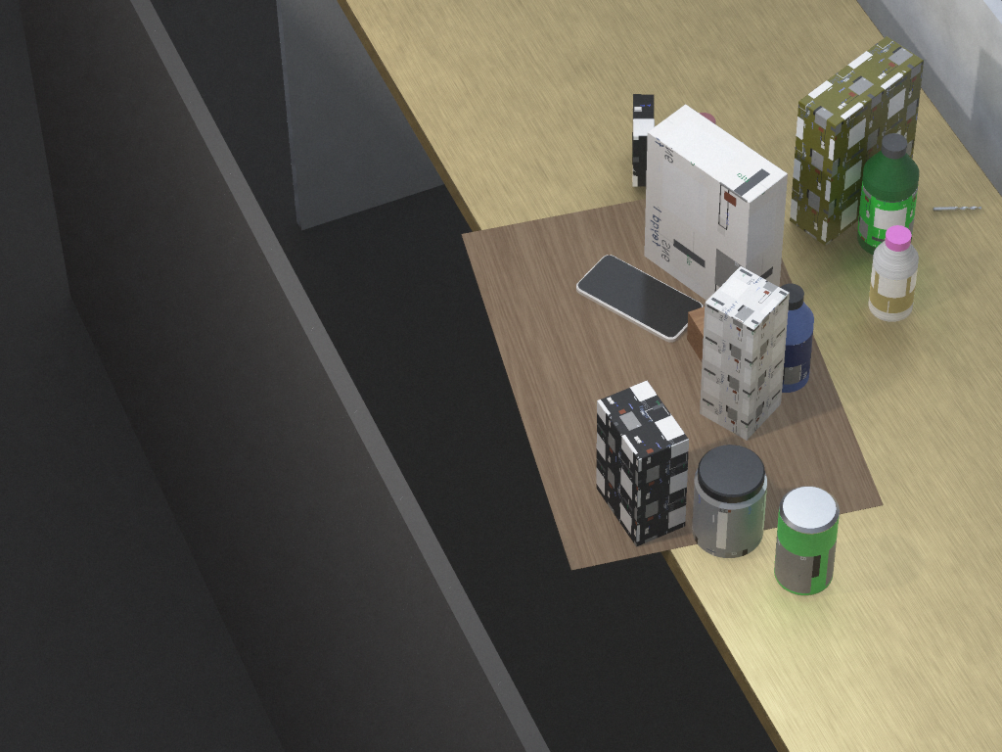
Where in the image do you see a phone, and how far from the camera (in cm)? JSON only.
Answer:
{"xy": [638, 298], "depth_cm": 393.0}

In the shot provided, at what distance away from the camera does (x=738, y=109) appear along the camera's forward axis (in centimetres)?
414.7

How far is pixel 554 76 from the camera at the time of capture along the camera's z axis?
4.190 metres

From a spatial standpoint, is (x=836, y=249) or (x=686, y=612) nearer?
(x=836, y=249)

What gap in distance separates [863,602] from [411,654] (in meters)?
0.581

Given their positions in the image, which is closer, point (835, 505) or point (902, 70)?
point (835, 505)

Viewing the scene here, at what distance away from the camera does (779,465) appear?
377.1 centimetres

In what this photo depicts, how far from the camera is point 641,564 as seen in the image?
4.536 m

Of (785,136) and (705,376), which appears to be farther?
(785,136)

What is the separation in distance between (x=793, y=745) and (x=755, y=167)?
2.262 feet

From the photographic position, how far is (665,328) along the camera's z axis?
153.47 inches

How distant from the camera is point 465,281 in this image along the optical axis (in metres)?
4.882

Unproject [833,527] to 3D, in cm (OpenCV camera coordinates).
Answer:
(36.3, 16.5, 356.9)

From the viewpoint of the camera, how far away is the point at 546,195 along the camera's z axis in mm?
4055

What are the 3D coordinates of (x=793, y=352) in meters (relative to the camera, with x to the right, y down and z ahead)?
(0.338, -0.028, 3.786)

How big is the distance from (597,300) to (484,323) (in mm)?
908

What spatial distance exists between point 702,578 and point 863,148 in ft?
1.955

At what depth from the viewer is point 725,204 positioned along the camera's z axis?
3.784 m
